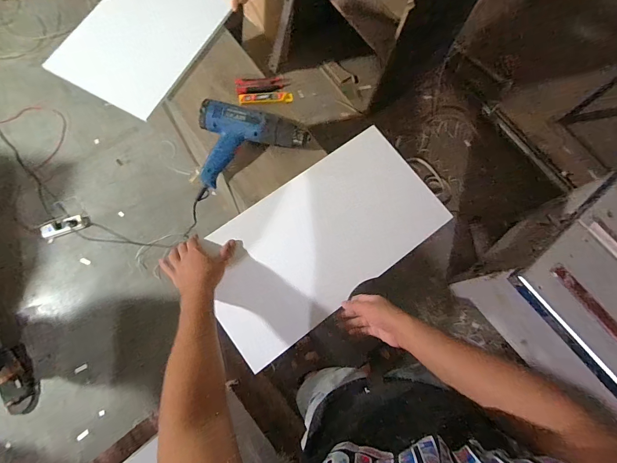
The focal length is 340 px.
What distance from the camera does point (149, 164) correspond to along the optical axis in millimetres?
1727

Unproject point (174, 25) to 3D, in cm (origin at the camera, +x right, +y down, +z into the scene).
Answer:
(-40.3, -62.1, 102.6)

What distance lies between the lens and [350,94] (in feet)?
5.93

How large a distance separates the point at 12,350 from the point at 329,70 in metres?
1.85

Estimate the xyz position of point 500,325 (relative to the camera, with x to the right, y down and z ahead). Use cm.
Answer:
(80.3, 39.2, 142.0)

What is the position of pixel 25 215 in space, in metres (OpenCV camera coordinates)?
(-1.207, -0.068, 1.451)

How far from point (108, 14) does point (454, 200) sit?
1.55m

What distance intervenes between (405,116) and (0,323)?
1.98m

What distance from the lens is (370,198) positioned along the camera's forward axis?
2.718ft

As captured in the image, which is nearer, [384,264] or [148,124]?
[384,264]

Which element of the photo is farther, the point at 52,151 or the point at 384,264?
the point at 52,151

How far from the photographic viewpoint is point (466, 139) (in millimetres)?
1753

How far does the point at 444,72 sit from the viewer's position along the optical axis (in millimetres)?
1779

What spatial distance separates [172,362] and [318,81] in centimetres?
164.3

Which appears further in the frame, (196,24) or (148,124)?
(148,124)

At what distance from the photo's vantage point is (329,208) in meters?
0.81

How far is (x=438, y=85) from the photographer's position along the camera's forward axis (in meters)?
1.77

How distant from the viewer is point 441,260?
1634mm

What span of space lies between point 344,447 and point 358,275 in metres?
0.43

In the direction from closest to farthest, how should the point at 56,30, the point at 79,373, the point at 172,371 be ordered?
the point at 172,371 → the point at 79,373 → the point at 56,30

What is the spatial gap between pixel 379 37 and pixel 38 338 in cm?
189.0

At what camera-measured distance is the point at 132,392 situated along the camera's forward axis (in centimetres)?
135.9

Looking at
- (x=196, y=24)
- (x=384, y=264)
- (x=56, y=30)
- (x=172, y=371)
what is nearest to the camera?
(x=172, y=371)
